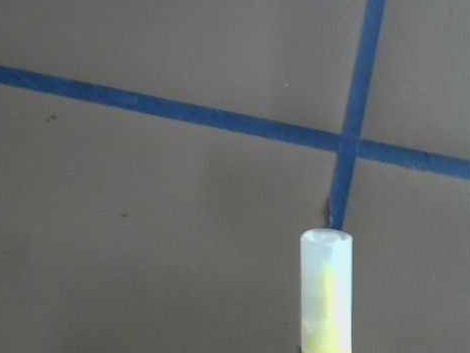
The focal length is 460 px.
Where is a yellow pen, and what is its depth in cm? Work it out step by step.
Position in the image: (326, 248)
Edges: (302, 310), (351, 310)
Span in the image = 351 - 302 = 49 px
Actual span ≈ 1.4 cm
Depth = focal length * actual span / span in the image = 460 * 1.4 / 49 = 13.1 cm
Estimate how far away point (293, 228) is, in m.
0.25
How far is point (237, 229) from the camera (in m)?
0.25
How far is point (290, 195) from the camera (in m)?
0.25
